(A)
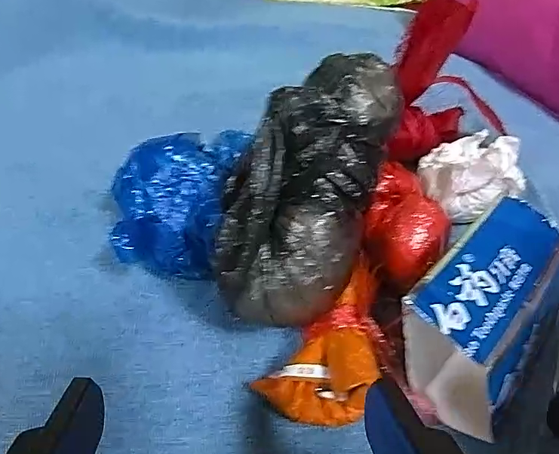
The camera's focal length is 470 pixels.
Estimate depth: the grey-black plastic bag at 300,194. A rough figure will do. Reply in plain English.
0.16 meters, roughly.
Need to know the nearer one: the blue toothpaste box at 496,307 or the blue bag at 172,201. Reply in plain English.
The blue toothpaste box is closer.
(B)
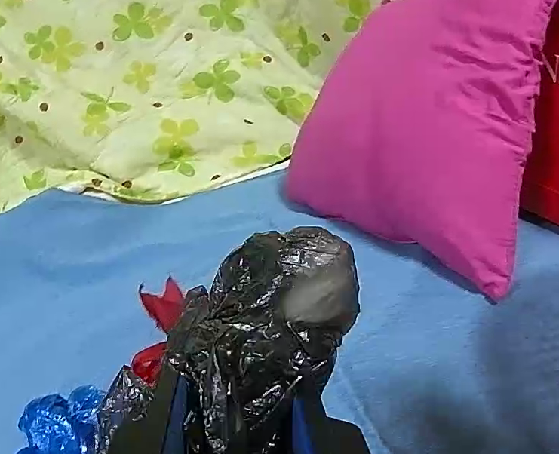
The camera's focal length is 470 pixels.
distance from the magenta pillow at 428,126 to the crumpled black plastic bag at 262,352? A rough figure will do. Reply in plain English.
approx 0.37 meters
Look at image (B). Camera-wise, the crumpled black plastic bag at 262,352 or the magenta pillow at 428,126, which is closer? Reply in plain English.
That's the crumpled black plastic bag.
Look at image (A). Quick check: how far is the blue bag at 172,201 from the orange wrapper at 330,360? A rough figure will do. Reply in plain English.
Estimated: 0.10 meters.
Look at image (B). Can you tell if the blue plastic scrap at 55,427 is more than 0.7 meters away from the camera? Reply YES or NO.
NO
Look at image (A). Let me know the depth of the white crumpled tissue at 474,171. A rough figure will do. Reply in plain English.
It's roughly 0.24 meters from the lens.
